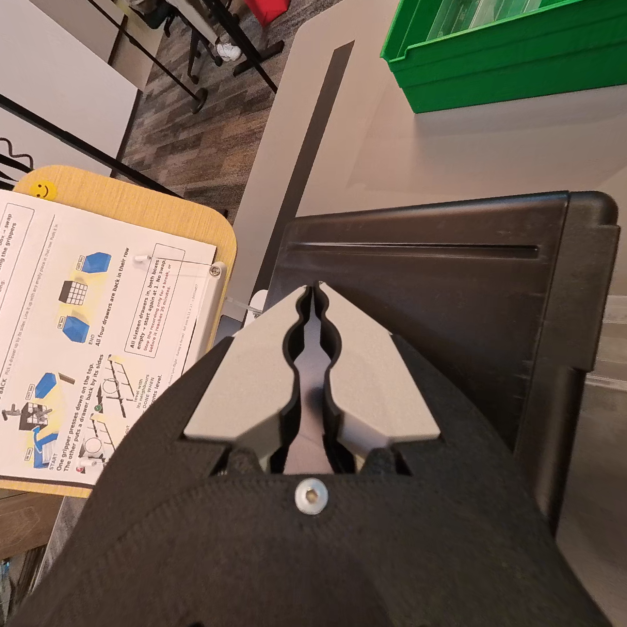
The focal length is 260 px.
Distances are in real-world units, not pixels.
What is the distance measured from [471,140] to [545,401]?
14.65 inches

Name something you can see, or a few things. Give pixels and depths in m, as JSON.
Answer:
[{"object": "printed sheet", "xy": [102, 305], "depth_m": 0.287}, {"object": "green bin", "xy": [508, 57], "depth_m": 0.270}, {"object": "wooden board", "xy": [136, 203], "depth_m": 0.299}, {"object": "grey table", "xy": [475, 152], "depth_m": 0.331}]

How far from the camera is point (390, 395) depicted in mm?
73

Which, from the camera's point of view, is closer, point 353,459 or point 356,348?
point 356,348

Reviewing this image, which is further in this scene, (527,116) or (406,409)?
(527,116)

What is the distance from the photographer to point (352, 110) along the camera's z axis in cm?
46.2

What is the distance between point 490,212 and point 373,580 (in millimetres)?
129

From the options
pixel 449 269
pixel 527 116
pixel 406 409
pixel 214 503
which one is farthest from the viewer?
pixel 527 116

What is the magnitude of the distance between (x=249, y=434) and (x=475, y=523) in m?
0.048

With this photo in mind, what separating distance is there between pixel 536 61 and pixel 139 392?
538mm

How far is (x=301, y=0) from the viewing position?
187.6 cm

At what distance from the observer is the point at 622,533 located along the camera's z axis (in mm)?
208

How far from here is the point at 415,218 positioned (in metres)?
0.131

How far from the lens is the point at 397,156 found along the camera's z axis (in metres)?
0.394

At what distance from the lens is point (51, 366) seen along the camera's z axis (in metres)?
0.275

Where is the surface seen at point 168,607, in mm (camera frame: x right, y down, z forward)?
(-21, 42, 38)

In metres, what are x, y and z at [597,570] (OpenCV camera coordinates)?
(0.228, 0.206, 0.211)

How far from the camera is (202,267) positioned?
305 millimetres
